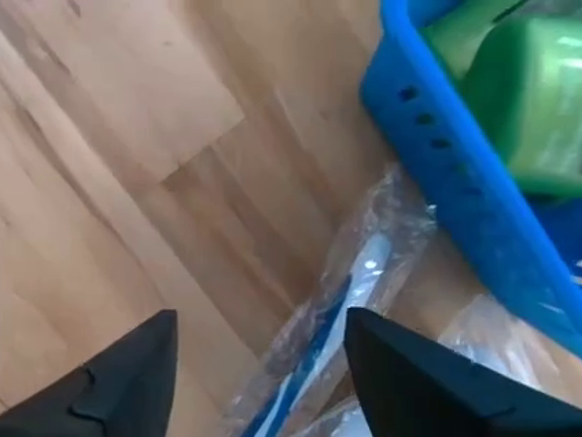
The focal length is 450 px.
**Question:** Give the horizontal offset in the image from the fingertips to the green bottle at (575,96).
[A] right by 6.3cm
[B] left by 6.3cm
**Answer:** [A]

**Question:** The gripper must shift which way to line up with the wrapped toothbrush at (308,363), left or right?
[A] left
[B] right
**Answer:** [B]

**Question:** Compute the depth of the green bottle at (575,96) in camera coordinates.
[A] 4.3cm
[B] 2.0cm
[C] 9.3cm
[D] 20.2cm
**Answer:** [C]

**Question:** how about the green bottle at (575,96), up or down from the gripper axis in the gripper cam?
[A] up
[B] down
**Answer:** [A]

